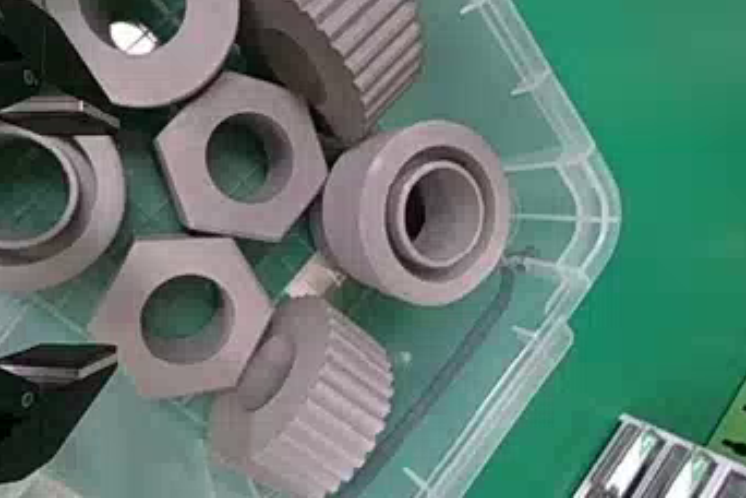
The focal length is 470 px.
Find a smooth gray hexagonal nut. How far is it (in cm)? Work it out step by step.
Position in the image: (182, 365)
Edges: (141, 394), (225, 239)
Size in pixels = √((225 - 141)² + (394 - 239)²) = 176 px
Actual size ≈ 9.3 cm
Distance = focal length × actual size / size in pixels = 470 × 9.3 / 176 = 24.8 cm
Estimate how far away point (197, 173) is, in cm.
24.8
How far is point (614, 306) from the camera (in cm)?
47.3
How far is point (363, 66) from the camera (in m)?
0.221
